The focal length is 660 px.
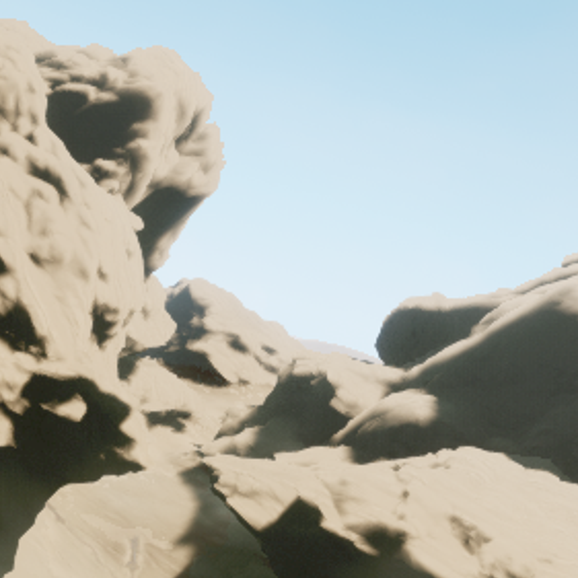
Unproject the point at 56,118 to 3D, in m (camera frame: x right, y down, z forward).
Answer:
(-23.09, -16.36, 65.99)

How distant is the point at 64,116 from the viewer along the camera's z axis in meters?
66.2

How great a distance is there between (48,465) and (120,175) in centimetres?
3577

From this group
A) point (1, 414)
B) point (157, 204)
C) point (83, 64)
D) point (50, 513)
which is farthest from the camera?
point (157, 204)

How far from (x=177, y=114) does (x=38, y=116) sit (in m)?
24.8

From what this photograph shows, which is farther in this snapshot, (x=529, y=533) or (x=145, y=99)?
(x=145, y=99)

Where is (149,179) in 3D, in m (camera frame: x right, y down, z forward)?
(-15.26, -11.20, 71.86)

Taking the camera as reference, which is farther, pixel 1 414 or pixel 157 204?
pixel 157 204

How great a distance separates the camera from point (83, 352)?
4307 centimetres

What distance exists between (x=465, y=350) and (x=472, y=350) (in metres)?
0.69

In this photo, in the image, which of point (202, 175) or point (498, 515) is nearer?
point (498, 515)

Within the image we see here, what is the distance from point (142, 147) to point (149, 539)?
41.1 metres

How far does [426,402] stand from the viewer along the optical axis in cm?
7348

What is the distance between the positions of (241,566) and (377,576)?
82.8 ft

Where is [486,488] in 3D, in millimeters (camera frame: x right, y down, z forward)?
(15276, 15887, 52359)

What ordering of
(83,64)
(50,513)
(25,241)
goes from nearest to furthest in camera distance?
(25,241) < (50,513) < (83,64)

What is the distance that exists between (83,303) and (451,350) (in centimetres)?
5078

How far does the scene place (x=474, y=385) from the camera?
79.3 m

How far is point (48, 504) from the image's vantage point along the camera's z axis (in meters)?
64.6

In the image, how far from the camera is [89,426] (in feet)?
132

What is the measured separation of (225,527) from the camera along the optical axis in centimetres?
7073

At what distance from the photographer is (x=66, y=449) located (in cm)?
4053

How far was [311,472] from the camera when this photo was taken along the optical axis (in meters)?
58.6
